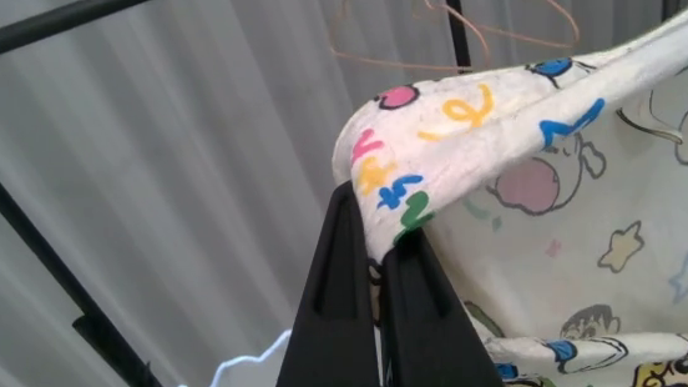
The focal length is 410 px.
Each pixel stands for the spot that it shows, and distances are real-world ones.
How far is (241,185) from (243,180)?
1.7 centimetres

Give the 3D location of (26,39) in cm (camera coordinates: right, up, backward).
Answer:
(-38.4, 18.7, -47.9)

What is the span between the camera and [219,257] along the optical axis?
1.286 meters

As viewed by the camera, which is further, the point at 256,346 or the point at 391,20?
the point at 256,346

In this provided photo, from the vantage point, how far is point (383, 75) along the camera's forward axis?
1263 mm

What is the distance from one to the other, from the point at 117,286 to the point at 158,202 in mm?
298

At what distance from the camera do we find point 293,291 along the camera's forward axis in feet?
4.574

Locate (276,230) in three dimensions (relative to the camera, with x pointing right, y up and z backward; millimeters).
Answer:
(-220, -123, -1319)

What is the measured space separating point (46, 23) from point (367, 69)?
891mm

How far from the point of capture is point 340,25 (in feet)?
3.874

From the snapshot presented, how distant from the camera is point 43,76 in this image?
97.2 cm

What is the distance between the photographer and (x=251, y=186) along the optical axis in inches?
48.85

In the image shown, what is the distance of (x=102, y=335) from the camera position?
599mm

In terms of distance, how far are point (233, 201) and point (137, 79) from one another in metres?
0.426

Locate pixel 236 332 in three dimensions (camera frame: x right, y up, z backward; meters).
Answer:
(-0.379, -0.493, -1.405)

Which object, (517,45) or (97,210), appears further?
(517,45)

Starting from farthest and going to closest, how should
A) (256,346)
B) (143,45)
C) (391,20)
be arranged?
1. (256,346)
2. (391,20)
3. (143,45)

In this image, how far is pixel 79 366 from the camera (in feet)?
4.132

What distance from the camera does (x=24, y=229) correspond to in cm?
51.4

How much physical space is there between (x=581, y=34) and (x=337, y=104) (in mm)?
935

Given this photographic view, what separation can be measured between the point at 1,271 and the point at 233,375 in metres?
0.781

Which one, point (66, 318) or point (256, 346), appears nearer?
point (66, 318)

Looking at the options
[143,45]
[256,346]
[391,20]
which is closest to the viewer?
[143,45]
